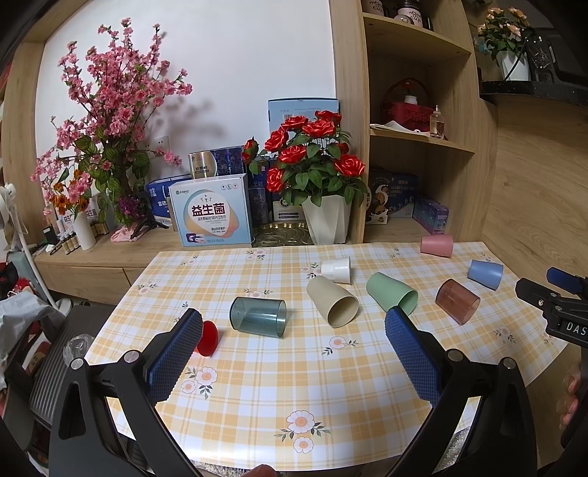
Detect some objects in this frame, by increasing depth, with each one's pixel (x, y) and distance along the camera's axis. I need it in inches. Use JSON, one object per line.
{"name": "red cup", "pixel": [207, 345], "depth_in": 13.9}
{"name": "red cup", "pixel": [457, 301], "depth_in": 14.5}
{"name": "teal transparent cup", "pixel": [263, 317], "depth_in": 14.6}
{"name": "green cup", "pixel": [389, 292], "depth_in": 16.2}
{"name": "beige cup", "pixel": [338, 306], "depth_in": 17.6}
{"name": "white cup", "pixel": [338, 270], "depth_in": 19.8}
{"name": "red rose plant", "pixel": [311, 159], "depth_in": 22.1}
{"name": "pink cup", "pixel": [439, 245], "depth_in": 23.3}
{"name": "white flower pot", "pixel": [327, 224], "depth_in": 27.0}

